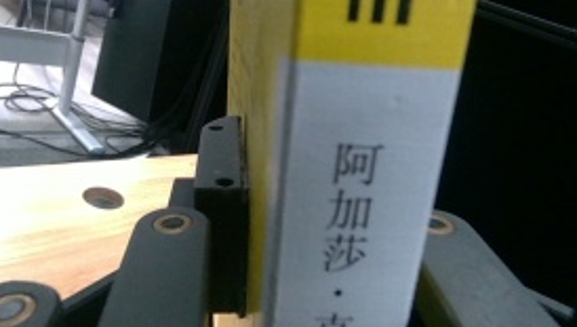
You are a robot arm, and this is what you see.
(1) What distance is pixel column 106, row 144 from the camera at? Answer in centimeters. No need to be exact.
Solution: In this image, the depth of pixel column 106, row 144 is roughly 203 centimeters.
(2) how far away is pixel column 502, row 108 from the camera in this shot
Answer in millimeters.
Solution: The distance between the lens and pixel column 502, row 108 is 1163 millimeters.
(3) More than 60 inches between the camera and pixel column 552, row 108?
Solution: nope
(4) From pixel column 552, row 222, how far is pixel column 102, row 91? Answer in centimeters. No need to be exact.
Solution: The 3D distance between pixel column 552, row 222 and pixel column 102, row 91 comes to 190 centimeters.
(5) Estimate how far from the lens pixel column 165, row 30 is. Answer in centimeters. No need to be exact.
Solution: In this image, the depth of pixel column 165, row 30 is roughly 178 centimeters.
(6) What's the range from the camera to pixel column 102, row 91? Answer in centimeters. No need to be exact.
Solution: From where the picture was taken, pixel column 102, row 91 is about 215 centimeters away.
